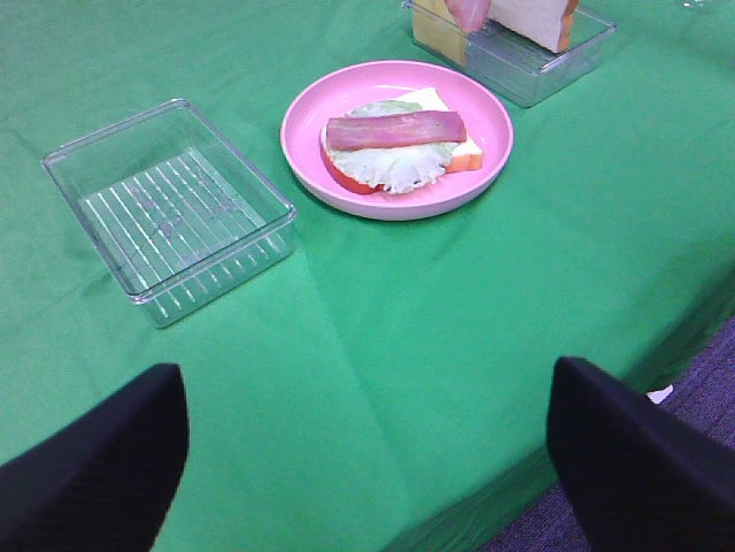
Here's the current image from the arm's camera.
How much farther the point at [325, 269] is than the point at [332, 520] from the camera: 11.9cm.
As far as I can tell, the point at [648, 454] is 8.4cm from the camera.
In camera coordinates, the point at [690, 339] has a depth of 47.0cm.
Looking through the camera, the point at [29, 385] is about 39.3cm away.
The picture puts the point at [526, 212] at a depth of 49.0cm.
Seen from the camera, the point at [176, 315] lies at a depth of 41.9cm.
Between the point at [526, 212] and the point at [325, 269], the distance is 18.1cm.
